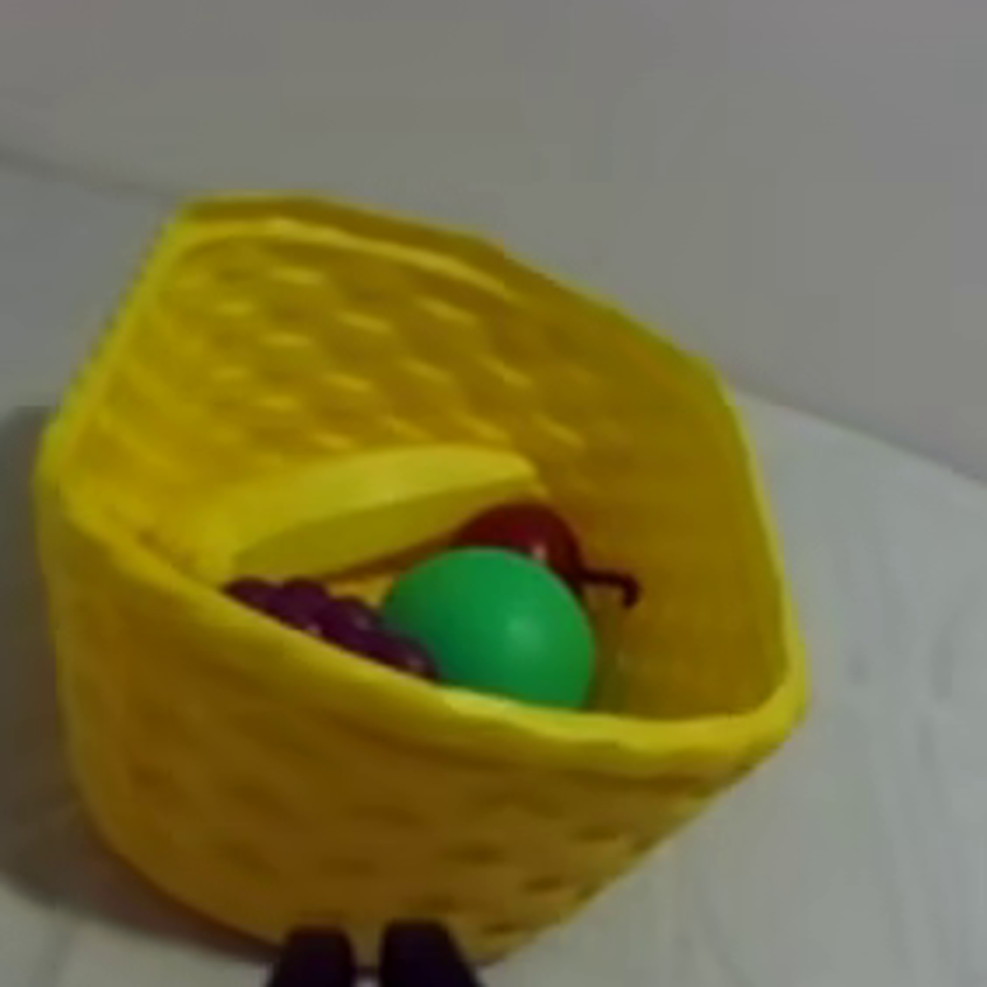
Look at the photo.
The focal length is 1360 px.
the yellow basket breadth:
15.8 cm
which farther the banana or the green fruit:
the banana
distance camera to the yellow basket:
26.8 cm
